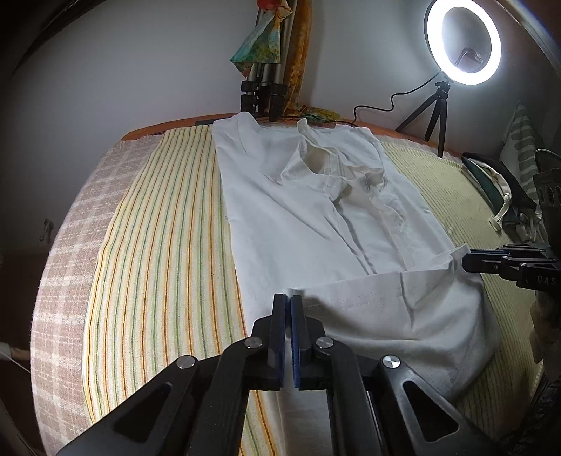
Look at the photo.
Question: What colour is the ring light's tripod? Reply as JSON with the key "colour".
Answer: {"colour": "black"}

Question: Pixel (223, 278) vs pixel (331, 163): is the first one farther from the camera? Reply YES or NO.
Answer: NO

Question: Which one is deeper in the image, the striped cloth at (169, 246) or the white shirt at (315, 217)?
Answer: white shirt

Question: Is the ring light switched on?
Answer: Yes, it's lit.

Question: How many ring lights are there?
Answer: There is one ring light.

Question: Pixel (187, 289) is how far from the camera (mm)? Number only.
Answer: 139

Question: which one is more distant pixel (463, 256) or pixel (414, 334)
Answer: pixel (463, 256)

